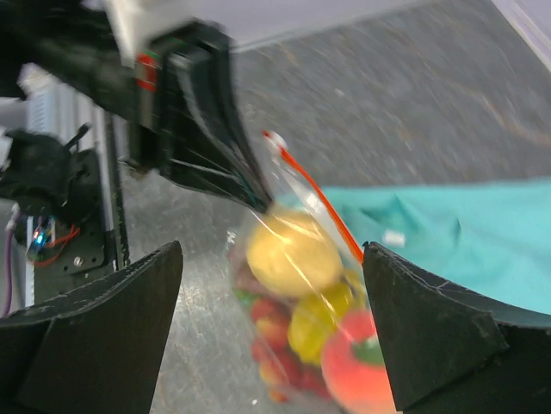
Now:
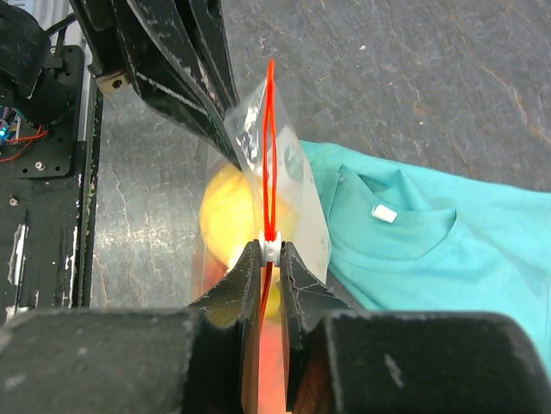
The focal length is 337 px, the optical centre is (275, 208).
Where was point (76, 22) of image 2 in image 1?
[90, 130]
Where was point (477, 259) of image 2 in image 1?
[492, 259]
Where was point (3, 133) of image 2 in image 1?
[41, 237]
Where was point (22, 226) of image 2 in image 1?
hidden
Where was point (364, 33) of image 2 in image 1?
[337, 79]
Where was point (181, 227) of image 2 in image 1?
[213, 289]
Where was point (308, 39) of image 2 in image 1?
[289, 96]
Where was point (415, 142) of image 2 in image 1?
[407, 164]
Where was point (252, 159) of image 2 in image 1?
moved
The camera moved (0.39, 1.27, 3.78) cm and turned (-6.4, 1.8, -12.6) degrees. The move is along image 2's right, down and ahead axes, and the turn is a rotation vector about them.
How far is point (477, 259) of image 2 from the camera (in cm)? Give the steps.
Match in image 1: (492, 259)
Lens distortion: small
With the camera's turn undone = (492, 259) rotated by (6.4, -1.8, 12.6) degrees = (462, 264)
Shift in x = 462 - 477 = -15 px
Pixels from centre = 462 - 275 = 187 px
Depth = (focal length * move right - pixels from centre * move ahead) / shift = (337 * 0.39 - 187 * 3.78) / (-15) = (131.43 - 706.86) / (-15) = -575.43 / (-15) = 38.4 cm
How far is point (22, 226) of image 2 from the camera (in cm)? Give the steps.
Match in image 1: hidden, so can't triangulate
Estimated depth: about 40.3 cm
